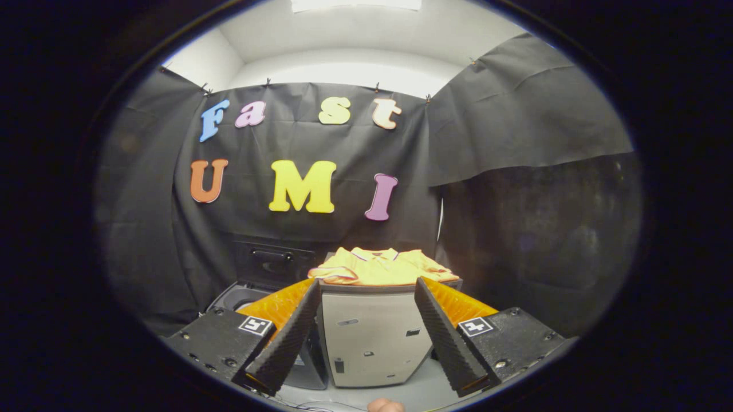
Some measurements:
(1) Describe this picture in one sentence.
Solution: A fisheye view between two gripper jaws shows a yellow garment lying on a pale boxy object, with colourful letters on black cloth behind it.
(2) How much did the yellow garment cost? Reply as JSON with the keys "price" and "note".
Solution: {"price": null, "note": "The photo doesn't show what the garment cost."}
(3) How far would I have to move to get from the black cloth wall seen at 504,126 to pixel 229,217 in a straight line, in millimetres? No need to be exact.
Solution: They're about 1479 millimeters apart.
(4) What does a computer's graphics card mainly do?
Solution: It renders the images that are shown on the screen.
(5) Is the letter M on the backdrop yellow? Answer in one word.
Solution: Yes
